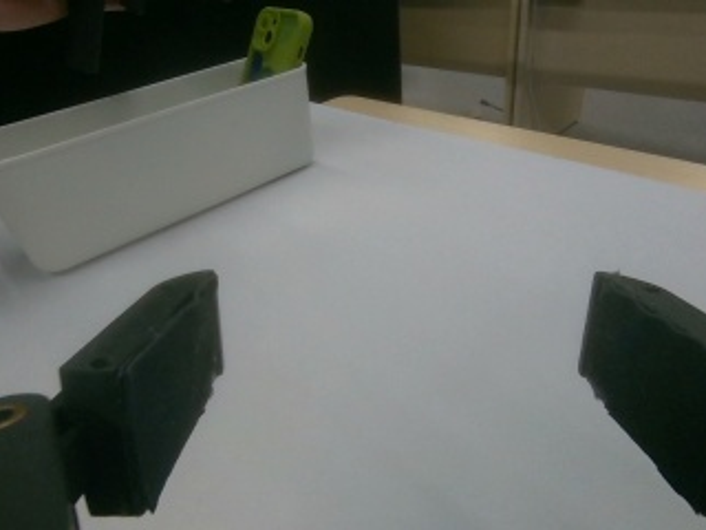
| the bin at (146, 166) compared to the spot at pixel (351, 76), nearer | the bin at (146, 166) |
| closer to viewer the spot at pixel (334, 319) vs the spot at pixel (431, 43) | the spot at pixel (334, 319) |
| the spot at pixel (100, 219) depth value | 36.7 centimetres |
